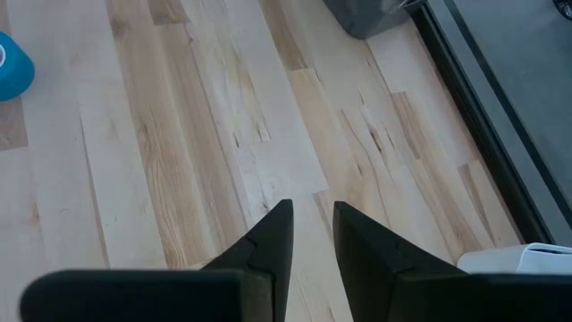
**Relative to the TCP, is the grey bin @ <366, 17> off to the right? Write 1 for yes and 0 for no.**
1

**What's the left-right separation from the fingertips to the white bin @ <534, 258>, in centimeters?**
That's 24 cm right.

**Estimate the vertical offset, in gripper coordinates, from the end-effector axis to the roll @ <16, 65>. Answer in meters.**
The gripper should go 0.04 m up.

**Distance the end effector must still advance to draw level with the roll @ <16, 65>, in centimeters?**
18 cm forward.

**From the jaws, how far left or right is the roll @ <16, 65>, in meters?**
Looks like 0.25 m left.

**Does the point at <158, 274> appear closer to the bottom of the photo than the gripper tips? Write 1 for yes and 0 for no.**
1.

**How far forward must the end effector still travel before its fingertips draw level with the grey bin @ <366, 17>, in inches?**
12 in.

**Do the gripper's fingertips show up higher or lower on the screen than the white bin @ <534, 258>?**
The gripper's fingertips are higher in the 2D image.

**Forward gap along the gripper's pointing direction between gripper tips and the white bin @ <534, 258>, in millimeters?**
Something like 144 mm.

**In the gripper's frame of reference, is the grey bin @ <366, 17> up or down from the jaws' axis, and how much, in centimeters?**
Shift 10 cm up.

